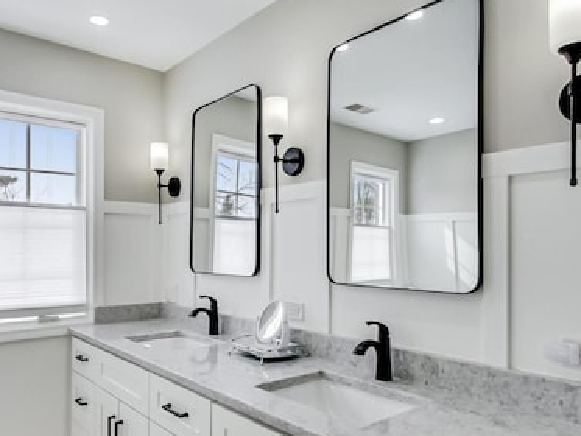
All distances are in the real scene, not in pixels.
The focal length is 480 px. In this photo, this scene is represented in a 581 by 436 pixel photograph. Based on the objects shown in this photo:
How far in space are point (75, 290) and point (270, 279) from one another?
1.38 metres

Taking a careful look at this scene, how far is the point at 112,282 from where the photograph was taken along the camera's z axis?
9.96 ft

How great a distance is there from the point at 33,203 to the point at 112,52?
108 centimetres

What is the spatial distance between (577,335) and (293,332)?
3.82ft

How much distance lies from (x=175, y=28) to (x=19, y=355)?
6.85 feet

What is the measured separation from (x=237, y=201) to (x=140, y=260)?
0.97 meters

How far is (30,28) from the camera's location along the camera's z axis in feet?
8.89

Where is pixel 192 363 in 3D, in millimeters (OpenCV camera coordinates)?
(-416, 616, 1960)

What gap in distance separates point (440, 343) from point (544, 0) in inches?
44.5

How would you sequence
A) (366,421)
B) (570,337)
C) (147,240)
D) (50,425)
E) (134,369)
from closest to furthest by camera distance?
(570,337)
(366,421)
(134,369)
(50,425)
(147,240)

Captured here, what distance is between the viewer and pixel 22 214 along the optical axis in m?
2.77

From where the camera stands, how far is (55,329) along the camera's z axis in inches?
109

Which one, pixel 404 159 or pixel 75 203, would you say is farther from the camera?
pixel 75 203

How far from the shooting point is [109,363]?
2321 millimetres

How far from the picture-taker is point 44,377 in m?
2.72

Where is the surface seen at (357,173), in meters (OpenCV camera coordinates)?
(0.28, -0.18, 2.06)

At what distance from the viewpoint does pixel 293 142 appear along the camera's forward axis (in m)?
2.35

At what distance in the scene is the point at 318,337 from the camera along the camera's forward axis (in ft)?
6.96

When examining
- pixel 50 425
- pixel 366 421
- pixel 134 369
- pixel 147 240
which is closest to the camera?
pixel 366 421

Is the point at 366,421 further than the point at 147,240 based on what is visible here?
No

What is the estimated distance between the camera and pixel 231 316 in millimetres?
2638

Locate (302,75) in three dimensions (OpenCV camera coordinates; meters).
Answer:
(0.05, -0.67, 2.34)
